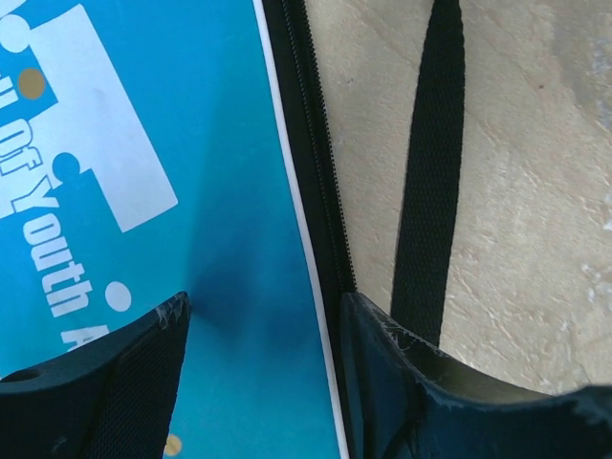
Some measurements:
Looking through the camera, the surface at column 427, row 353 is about 0.094 meters away.
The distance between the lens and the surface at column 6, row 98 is 0.154 meters.
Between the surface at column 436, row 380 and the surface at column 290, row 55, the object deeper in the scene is the surface at column 290, row 55.
